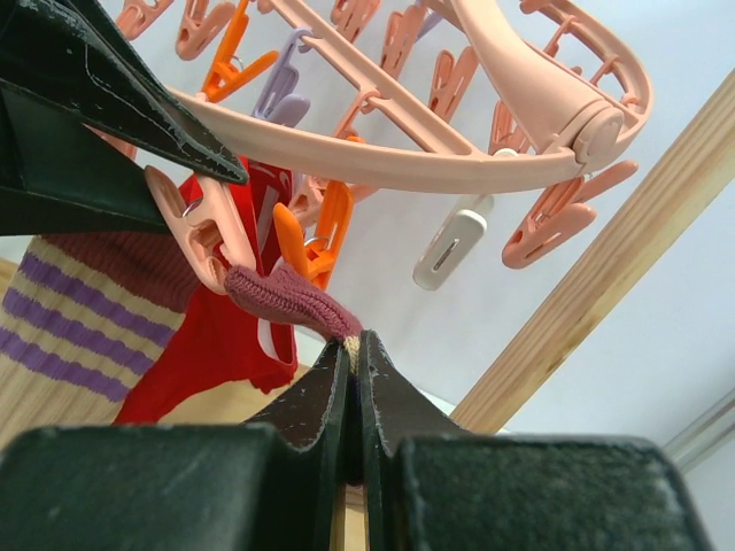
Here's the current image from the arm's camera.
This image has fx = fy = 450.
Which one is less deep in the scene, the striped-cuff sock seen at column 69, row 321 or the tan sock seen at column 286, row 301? tan sock
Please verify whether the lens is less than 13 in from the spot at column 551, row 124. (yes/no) yes
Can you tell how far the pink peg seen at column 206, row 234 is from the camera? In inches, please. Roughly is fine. 6
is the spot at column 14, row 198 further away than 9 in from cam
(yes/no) no
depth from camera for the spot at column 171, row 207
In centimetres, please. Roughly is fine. 15
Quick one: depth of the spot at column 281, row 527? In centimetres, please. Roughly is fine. 3
